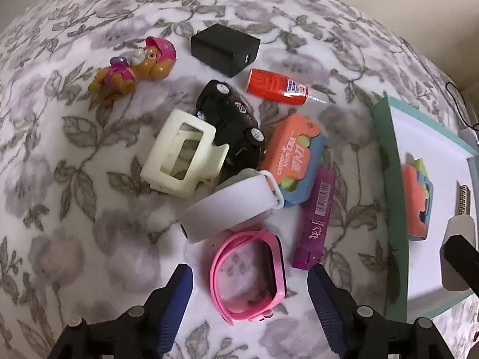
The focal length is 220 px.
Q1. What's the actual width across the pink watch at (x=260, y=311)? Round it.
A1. 0.05 meters

